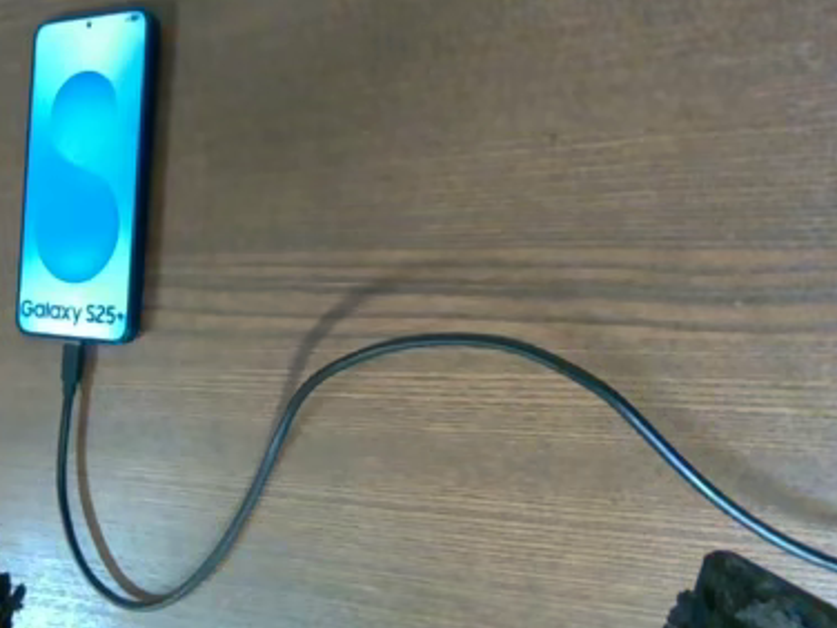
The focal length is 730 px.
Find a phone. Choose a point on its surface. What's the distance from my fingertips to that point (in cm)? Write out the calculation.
Where the fingertips would meet: at (350, 581), depth ≈ 9.5 cm
Phone: at (94, 50), depth ≈ 35.1 cm
Ahead = object depth - fingertip depth = 35.1 - 9.5 = 25.6 cm
Right of the fingertips ≈ -12.5 cm
Down from the fingertips ≈ -16.4 cm
Distance = sqrt(ahead^2 + right^2 + down^2) = sqrt(25.6^2 + (-12.5)^2 + (-16.4)^2) = 32.9 cm
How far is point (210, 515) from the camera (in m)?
0.328
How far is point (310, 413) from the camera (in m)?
0.310
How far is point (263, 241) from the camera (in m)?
0.322
